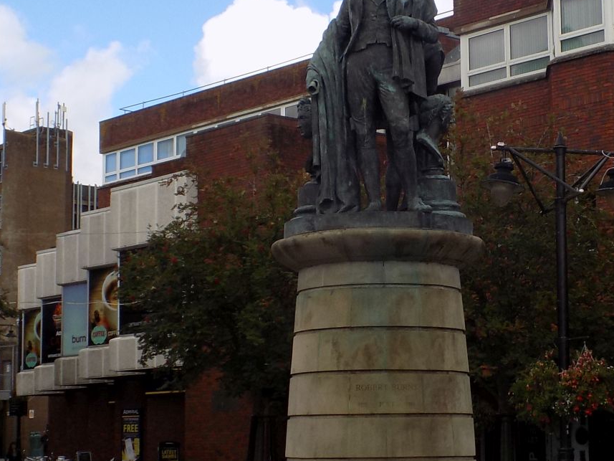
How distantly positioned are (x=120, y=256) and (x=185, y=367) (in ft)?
52.3

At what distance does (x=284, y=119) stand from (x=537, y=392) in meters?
19.6

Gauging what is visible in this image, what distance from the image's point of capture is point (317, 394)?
9.63 m

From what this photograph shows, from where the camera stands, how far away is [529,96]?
3341 centimetres

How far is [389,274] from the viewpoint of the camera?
9.70 m

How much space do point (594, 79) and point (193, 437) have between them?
17376mm

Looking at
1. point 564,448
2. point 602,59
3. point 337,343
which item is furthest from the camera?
point 602,59

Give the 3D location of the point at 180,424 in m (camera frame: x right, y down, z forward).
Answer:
(-4.43, 6.80, 46.14)

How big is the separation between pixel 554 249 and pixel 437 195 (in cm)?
1496

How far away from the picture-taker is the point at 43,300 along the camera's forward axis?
52.1m

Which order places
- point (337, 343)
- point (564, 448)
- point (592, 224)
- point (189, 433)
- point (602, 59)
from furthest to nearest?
point (189, 433)
point (602, 59)
point (592, 224)
point (564, 448)
point (337, 343)

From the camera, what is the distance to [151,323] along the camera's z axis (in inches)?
1152

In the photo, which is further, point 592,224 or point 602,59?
point 602,59

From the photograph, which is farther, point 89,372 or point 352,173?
point 89,372

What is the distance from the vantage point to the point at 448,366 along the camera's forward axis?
9.69 m

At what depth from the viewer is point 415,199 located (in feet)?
33.4

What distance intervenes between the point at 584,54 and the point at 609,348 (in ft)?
29.8

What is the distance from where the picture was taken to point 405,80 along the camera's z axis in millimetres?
10227

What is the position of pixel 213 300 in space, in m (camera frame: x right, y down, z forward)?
(-1.99, 1.51, 28.11)

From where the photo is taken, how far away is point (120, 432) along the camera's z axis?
48.9m

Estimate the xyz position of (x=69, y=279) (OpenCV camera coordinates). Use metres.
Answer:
(-8.85, 1.82, 49.21)

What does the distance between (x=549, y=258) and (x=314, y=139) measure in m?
15.1
